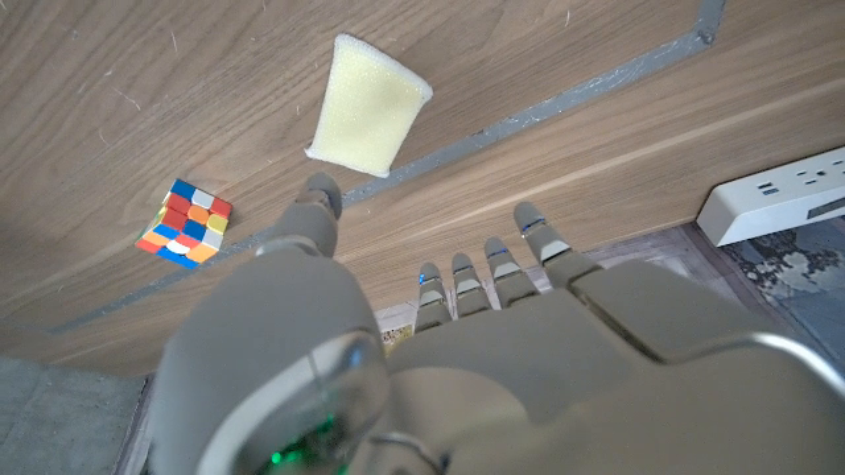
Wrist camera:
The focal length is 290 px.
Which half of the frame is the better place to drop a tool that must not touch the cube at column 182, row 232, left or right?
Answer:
right
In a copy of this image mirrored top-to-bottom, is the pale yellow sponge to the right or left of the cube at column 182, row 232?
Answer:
right
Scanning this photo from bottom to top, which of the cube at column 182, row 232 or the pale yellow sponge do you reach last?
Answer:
the pale yellow sponge
